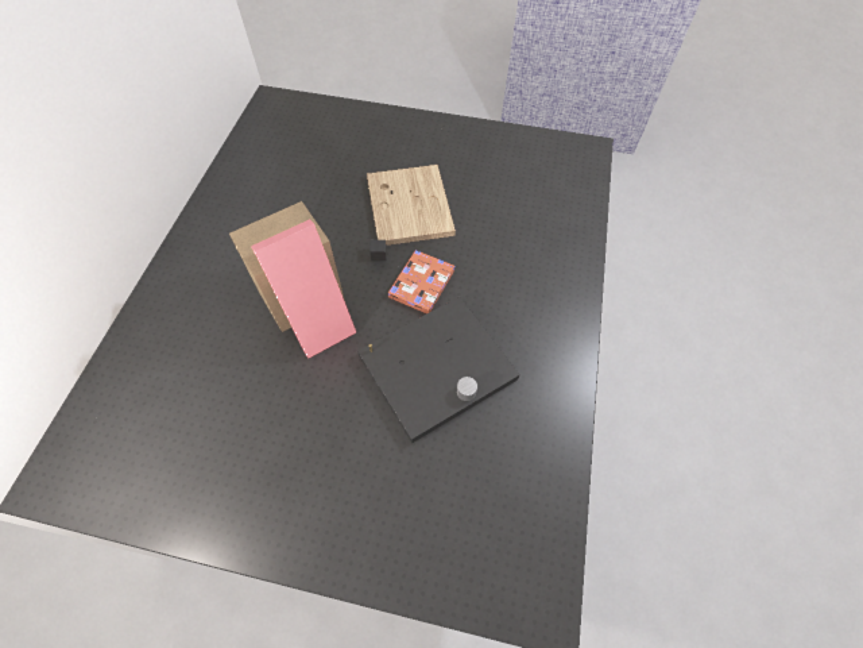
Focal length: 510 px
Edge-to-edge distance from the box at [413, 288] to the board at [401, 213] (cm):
3.5 centimeters
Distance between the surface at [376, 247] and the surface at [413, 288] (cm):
11.3 centimeters
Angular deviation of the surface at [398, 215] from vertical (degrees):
90°
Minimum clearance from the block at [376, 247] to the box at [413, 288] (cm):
4.6 centimeters
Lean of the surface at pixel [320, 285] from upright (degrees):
19°
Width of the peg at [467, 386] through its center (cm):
3.2 centimeters
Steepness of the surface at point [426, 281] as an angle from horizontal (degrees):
0°
